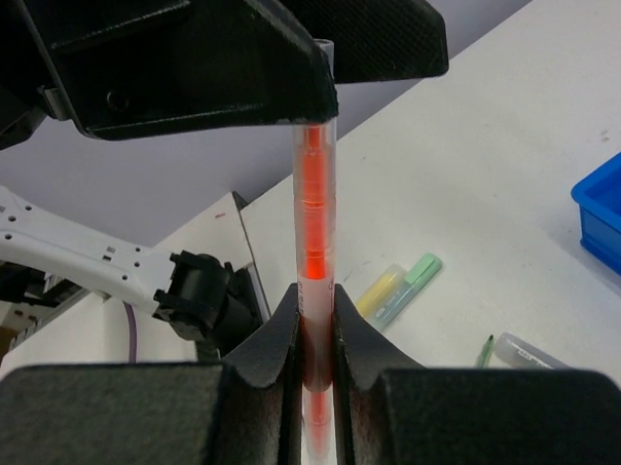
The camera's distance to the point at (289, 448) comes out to six centimetres.
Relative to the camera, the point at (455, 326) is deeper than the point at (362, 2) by thirty-two centimetres.
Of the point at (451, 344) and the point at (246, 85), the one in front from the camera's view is the point at (246, 85).
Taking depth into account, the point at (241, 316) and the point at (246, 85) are forty-seven centimetres apart.
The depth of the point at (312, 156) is nine centimetres.
